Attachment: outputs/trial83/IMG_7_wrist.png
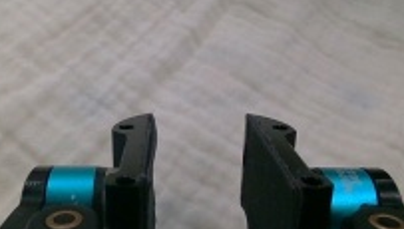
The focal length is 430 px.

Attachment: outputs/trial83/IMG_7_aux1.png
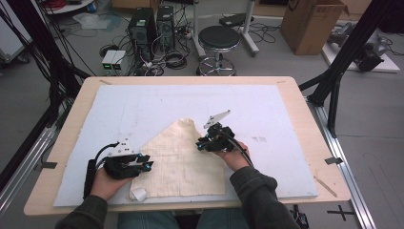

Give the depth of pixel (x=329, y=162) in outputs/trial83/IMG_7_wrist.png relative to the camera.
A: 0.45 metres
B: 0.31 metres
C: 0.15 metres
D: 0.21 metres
C
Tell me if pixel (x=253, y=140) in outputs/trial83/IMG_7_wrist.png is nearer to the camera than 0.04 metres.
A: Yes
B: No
B
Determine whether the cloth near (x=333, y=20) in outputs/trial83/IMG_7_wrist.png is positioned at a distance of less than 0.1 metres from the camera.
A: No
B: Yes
A
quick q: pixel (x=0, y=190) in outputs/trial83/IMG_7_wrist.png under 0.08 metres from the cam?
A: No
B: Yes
A
